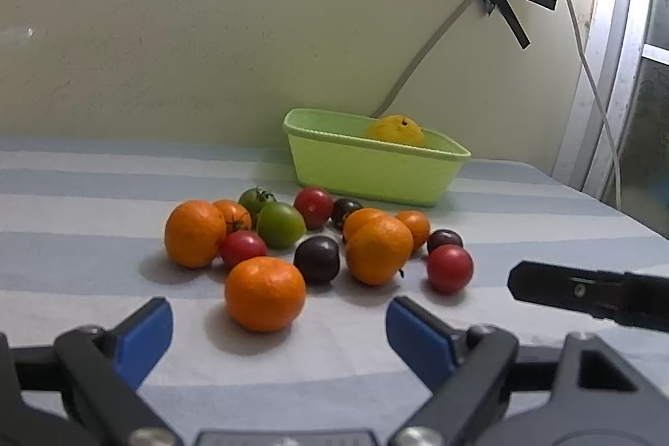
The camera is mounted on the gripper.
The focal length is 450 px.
(1) If the arm picks up objects in order from the right of the image to the left, which does it grab first, the yellow fruit at (398, 129) or the small orange fruit at (195, 231)?
Solution: the yellow fruit
(2) In a Ken Burns effect going from the small orange fruit at (195, 231) to the red fruit at (449, 264), does the view drift right or left?
Solution: right
(3) Which way, right or left, should you tell someone standing in front of the camera and facing it to turn so the red fruit at (449, 264) is straight ahead?
Solution: left
(4) If an ultrasonic sensor beside the lens pinged both, which echo would return first: the yellow fruit at (398, 129) or the small orange fruit at (195, 231)?
Solution: the small orange fruit
